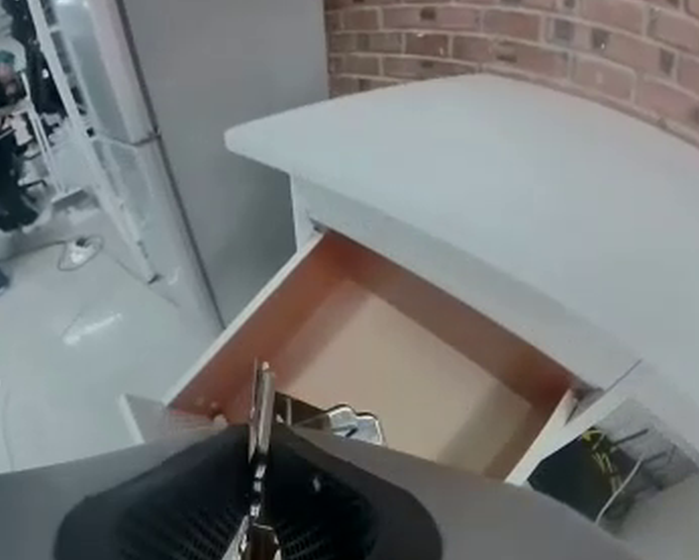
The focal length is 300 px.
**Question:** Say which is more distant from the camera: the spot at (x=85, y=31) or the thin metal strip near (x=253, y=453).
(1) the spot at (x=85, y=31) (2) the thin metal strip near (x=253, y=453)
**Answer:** 1

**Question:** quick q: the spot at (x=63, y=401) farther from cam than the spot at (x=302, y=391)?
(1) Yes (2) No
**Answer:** 1

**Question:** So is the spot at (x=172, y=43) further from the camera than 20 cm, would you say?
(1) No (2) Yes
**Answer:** 2

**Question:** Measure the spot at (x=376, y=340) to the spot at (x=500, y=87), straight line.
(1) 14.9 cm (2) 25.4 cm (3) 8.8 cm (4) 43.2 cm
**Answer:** 4

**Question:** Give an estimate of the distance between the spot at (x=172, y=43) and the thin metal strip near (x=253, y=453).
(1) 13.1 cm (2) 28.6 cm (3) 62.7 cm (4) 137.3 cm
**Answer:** 3

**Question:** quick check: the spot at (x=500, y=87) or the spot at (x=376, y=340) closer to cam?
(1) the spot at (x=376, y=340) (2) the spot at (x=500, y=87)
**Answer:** 1

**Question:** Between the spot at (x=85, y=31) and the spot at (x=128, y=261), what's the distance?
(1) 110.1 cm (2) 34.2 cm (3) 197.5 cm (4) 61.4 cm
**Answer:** 1

